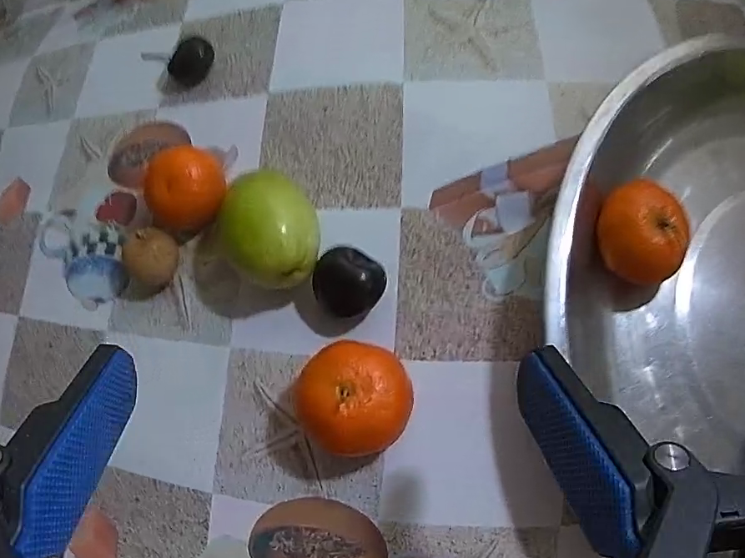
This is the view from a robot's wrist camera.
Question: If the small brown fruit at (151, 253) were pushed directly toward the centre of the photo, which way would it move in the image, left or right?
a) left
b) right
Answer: b

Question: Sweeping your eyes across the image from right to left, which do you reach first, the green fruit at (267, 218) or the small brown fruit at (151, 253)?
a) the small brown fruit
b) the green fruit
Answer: b

